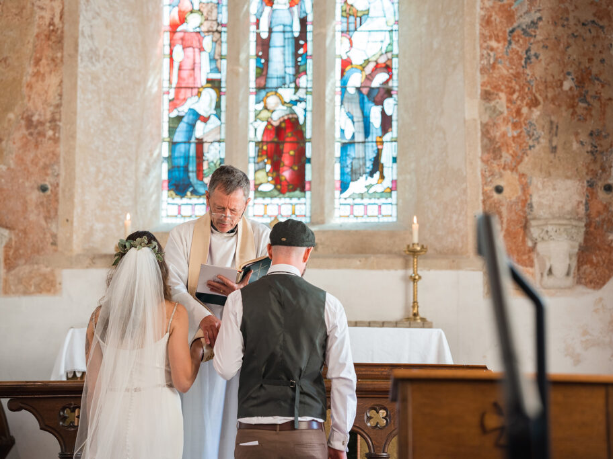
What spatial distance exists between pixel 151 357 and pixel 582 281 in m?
4.75

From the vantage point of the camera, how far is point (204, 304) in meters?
4.11

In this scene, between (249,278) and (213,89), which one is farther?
(213,89)

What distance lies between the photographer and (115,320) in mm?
3369

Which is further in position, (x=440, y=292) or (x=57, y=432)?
(x=440, y=292)

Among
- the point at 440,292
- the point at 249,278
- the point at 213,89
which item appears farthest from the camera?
the point at 213,89

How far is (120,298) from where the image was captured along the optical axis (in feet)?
11.1

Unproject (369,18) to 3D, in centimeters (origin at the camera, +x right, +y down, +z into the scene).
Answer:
(67, -223, 846)

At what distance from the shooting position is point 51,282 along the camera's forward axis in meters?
7.29

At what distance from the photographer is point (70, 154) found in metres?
7.50

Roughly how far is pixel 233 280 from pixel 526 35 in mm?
4619

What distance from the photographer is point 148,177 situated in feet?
26.9

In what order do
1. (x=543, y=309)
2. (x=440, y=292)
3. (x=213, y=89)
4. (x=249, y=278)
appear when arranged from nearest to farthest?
(x=543, y=309) < (x=249, y=278) < (x=440, y=292) < (x=213, y=89)

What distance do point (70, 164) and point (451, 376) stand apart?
19.8 feet

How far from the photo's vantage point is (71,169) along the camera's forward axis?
24.6 feet

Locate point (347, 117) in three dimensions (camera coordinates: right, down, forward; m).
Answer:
(0.42, -1.16, 8.28)

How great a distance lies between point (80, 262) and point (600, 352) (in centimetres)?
467

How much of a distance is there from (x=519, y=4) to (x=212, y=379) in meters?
5.04

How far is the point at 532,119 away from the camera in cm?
725

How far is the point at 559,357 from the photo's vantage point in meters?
6.93

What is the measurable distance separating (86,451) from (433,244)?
474 cm

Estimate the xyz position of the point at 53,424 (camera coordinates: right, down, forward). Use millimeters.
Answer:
(-1288, 993, 4077)

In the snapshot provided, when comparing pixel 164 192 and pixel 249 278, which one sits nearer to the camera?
pixel 249 278
